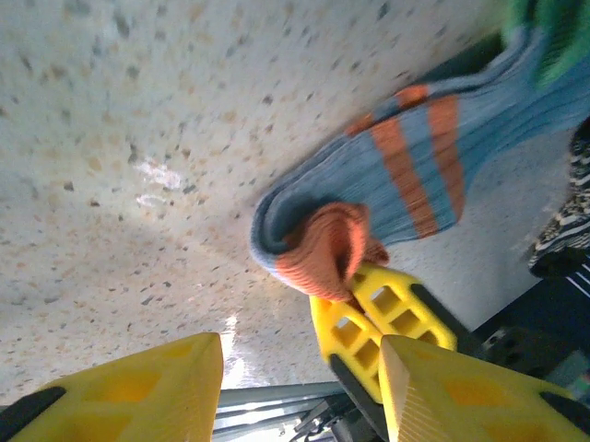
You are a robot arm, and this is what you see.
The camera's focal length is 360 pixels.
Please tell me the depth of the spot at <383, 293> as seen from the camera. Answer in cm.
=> 15.5 cm.
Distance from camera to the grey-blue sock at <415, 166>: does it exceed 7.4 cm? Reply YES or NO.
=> YES.
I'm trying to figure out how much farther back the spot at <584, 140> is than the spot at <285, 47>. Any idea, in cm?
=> 14.0 cm.
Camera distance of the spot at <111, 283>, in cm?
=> 11.9 cm.
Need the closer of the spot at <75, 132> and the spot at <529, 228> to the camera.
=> The spot at <75, 132>.
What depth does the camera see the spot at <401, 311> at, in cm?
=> 14.7 cm.
